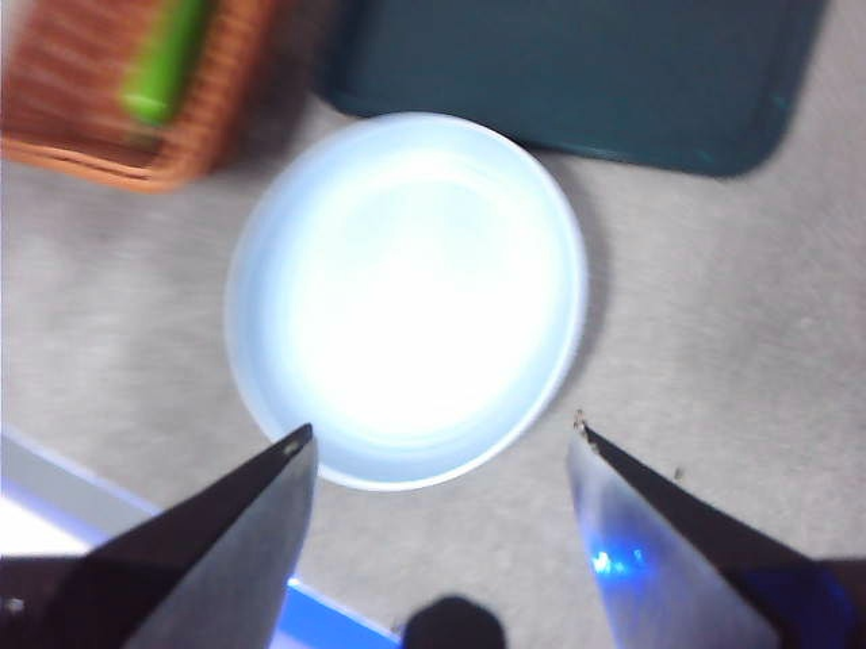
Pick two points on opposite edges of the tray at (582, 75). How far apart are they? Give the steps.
Actual size ~ 26.3 cm
Opposite edges: (318, 89), (800, 89)
Size in the image = 800 - 318 = 482 px
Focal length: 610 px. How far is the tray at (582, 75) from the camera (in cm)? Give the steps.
Depth = focal length * actual size / size in the image = 610 * 26.3 / 482 = 33.3 cm
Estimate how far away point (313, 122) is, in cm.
38.2
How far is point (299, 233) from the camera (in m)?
0.373
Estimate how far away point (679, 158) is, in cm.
30.2
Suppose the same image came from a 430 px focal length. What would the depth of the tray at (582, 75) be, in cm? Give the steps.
Depth = focal length * actual size / size in the image = 430 * 26.3 / 482 = 23.5 cm
